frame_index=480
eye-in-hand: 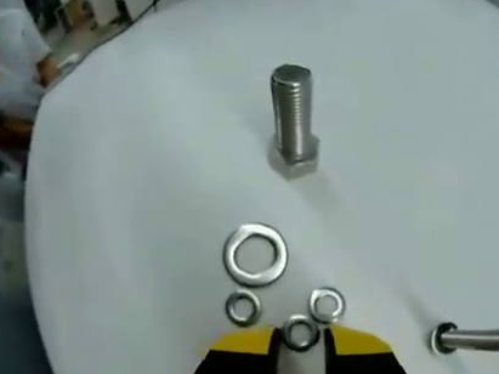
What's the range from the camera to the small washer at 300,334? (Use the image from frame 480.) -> 11.0 cm
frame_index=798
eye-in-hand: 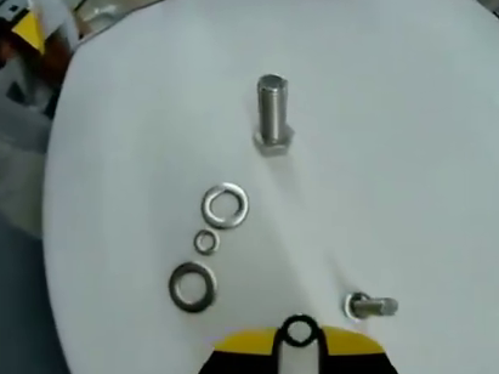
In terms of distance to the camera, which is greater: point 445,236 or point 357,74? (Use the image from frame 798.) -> point 357,74
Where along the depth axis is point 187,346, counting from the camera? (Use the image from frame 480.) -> 11.7 cm
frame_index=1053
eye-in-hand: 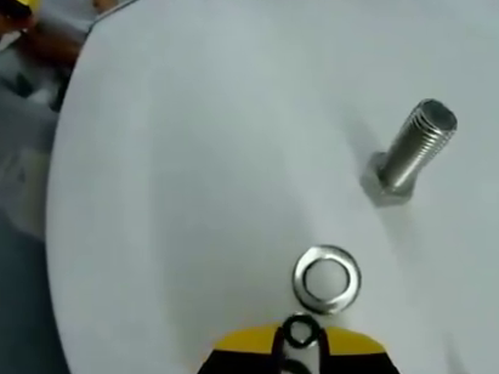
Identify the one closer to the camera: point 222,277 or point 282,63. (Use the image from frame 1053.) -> point 222,277
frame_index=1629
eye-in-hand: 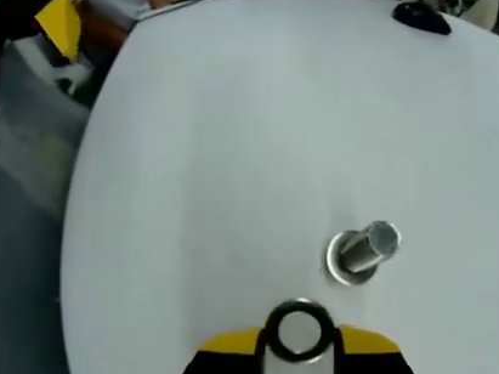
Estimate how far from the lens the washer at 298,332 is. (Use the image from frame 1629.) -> 14.4 cm
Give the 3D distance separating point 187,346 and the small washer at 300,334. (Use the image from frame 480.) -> 6.1 cm
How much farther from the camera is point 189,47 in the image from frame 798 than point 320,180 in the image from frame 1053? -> 14.7 cm
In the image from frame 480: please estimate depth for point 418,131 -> 15.6 cm
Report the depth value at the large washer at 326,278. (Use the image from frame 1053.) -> 11.7 cm
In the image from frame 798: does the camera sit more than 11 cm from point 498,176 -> yes
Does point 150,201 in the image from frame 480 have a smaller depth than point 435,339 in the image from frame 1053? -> no
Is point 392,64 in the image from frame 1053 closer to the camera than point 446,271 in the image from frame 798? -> no
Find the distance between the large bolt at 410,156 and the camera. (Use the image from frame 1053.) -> 9.1 cm
